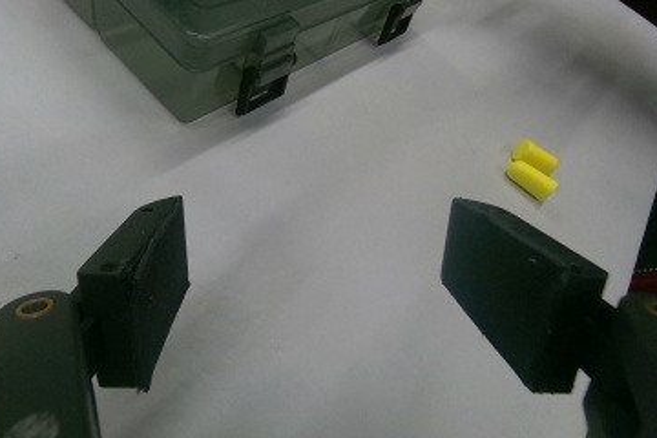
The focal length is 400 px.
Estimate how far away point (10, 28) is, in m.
0.169
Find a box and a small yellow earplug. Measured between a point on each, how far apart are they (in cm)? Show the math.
Box: at (214, 52), depth ≈ 14.0 cm
Small yellow earplug: at (524, 174), depth ≈ 21.2 cm
Gap in the image plane ≈ 16.0 cm
Depth gap = 21.2 − 14.0 = 7.2 cm
Straight-line distance = √(gap in the image plane² + depth gap²) = √(16.0² + 7.2²) = 17.5 cm
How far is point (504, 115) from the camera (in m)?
0.251
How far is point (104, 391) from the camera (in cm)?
11.5
